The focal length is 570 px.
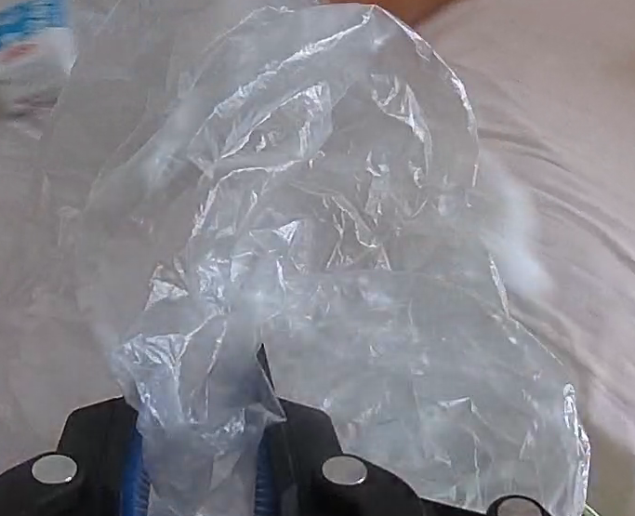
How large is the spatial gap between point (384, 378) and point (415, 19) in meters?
0.86

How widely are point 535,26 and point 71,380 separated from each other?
90.9cm

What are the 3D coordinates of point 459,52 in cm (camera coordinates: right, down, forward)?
(23.3, -31.2, 84.1)

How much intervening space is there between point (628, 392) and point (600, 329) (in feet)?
0.27

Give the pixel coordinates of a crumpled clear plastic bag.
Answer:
(291, 202)

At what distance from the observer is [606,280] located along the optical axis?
0.63 metres

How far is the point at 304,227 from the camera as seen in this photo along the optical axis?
121mm

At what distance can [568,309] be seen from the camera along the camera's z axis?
61.6cm

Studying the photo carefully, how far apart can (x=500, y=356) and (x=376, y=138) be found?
5.9 cm

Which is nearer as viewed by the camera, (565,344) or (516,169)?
(565,344)

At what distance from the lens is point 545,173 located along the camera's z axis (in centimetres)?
71.5

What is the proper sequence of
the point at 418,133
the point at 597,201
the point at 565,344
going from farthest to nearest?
the point at 597,201 → the point at 565,344 → the point at 418,133

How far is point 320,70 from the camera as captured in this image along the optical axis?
130 millimetres

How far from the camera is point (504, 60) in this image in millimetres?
830

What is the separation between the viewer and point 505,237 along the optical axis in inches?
11.72

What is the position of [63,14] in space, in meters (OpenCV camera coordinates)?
(-0.185, -0.184, 0.373)

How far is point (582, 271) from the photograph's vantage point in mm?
640

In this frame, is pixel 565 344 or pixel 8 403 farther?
pixel 565 344
